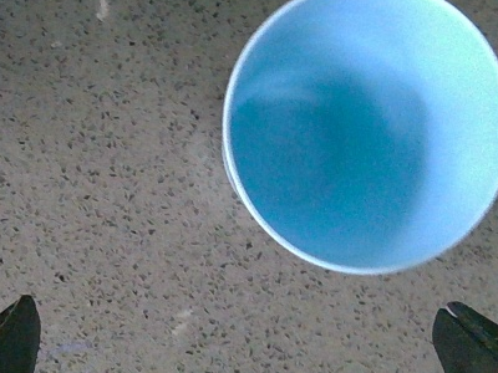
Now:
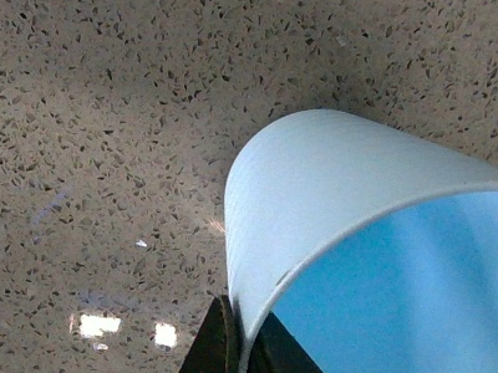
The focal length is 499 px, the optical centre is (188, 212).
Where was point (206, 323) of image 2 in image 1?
on the gripper
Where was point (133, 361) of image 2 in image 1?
out of view
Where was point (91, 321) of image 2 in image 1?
out of view
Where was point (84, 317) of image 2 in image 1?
out of view
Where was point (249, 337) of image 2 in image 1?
on the gripper
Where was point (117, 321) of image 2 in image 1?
out of view
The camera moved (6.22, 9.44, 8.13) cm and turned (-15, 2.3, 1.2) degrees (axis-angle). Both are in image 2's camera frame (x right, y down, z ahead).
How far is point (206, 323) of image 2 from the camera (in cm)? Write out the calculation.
Match in image 1: it moves with the camera, so can't triangulate
Depth by eye ≈ 8.9 cm
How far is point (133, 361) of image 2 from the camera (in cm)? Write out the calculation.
Match in image 1: out of view, so can't triangulate
Depth by eye ≈ 18.6 cm
